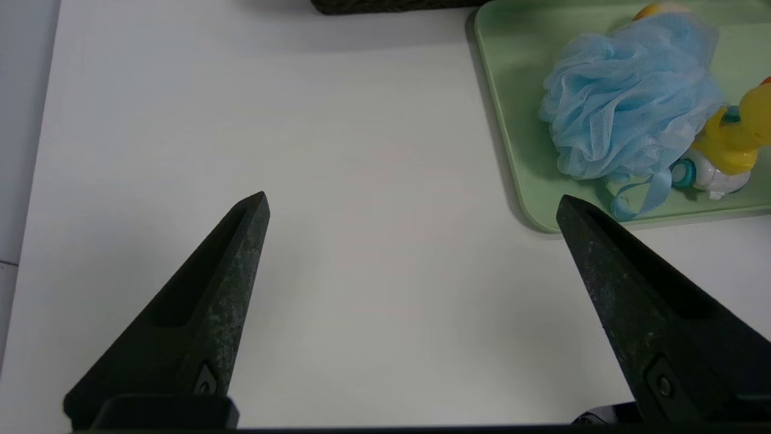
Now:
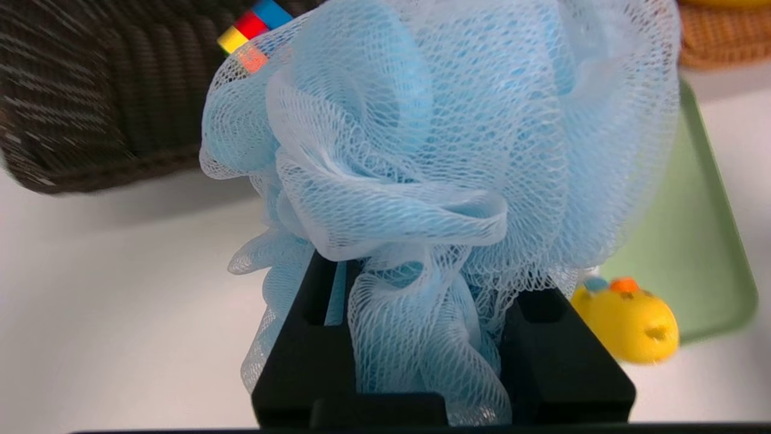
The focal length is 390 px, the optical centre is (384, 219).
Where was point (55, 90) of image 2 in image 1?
out of view
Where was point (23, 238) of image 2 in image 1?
[210, 52]
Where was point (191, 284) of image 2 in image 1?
[350, 102]
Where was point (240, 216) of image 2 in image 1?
[395, 57]
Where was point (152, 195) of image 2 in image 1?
[321, 34]
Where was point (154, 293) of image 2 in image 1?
[316, 105]
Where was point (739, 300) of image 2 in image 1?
out of view
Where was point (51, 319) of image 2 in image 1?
[224, 115]
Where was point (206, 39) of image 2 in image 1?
out of view
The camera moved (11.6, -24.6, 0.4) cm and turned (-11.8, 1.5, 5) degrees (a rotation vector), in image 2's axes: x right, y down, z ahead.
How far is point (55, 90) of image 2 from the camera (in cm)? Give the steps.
Match in image 1: out of view, so can't triangulate
Depth by eye ≈ 29.4 cm
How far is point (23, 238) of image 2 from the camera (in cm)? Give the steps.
Match in image 1: (210, 52)
Lens distortion: small
Corrected for the turn = (210, 52) rotated by (11.8, -1.5, -5) degrees = (156, -38)
Shift in y = -38 − 238 = -276 px
Pixels from centre = -38 − 219 = -257 px
Depth = (focal length × move down − pixels from centre × move ahead) ÷ shift = (390 × (-24.6) − (-257) × 0.4) ÷ (-276) = (-9594 − (-102.8)) ÷ (-276) = -9491.2 ÷ (-276) = 34.4 cm
